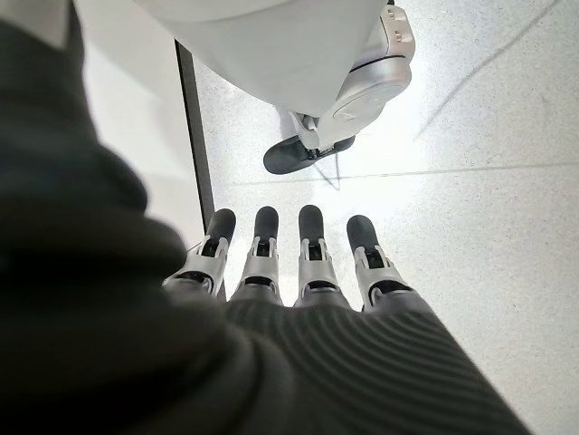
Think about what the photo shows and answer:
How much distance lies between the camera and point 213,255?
4.19 inches

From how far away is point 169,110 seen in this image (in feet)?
1.53

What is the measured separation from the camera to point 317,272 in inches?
3.98

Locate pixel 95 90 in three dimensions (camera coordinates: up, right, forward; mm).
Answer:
(163, -214, 335)

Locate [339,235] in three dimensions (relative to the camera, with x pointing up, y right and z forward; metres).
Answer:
(-0.032, 0.162, 0.606)

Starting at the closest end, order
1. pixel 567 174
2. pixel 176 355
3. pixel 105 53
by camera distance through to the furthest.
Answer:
pixel 176 355 < pixel 105 53 < pixel 567 174

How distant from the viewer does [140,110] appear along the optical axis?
40.5cm

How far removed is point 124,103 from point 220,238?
359mm

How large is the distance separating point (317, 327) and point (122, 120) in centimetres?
40.8

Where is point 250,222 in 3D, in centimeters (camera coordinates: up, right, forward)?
(-0.4, -4.0, 61.4)

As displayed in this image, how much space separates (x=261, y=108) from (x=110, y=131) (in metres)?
0.30

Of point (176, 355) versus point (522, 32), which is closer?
point (176, 355)

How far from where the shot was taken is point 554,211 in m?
0.51

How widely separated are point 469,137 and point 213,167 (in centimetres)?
51.2

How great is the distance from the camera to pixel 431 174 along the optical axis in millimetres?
542

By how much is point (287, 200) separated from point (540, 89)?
1.638 ft

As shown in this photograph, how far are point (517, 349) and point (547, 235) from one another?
266 mm

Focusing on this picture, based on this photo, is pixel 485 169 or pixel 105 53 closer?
pixel 105 53

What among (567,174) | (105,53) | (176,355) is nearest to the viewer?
(176,355)

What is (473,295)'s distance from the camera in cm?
58.2

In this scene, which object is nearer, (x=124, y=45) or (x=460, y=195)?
(x=124, y=45)

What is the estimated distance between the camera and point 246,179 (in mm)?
597

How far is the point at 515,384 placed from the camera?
614mm
